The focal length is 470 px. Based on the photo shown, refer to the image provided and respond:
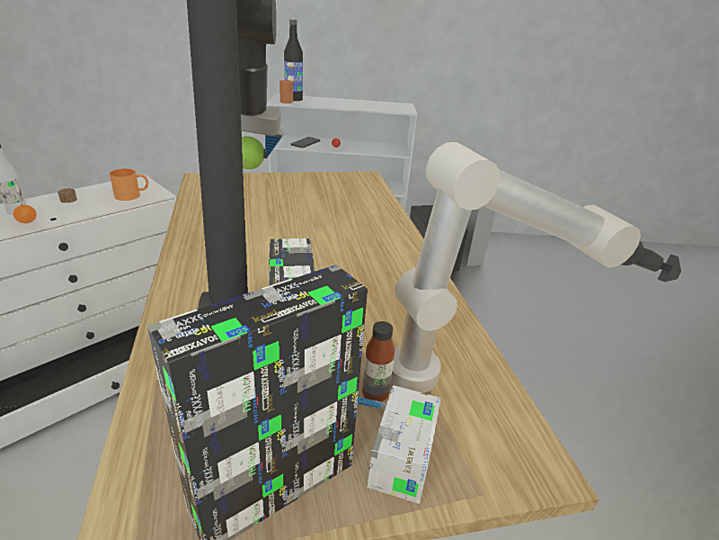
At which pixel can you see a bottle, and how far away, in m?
(378,363), 0.700 m

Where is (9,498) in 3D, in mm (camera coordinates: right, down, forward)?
(-1022, 665, 1371)

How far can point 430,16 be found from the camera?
2442 millimetres

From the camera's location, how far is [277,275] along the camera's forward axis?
0.640 metres

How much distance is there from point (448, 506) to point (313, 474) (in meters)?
0.180

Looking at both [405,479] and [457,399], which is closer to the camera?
[405,479]

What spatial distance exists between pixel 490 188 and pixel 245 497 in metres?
0.472

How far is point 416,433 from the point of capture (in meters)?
0.603

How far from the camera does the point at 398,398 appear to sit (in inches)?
25.64

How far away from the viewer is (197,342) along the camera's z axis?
40.2 centimetres

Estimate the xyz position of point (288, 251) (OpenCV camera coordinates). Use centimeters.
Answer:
(-10.5, -2.7, 69.9)

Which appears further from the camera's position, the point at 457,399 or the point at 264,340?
the point at 457,399

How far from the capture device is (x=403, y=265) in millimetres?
1112

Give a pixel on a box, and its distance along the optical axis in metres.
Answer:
(403, 444), 0.587 metres

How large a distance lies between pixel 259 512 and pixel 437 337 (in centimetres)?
45.7

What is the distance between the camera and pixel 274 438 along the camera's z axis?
1.674 ft

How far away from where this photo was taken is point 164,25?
2.478m

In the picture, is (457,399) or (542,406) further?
(542,406)

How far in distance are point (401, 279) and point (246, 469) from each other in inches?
13.68
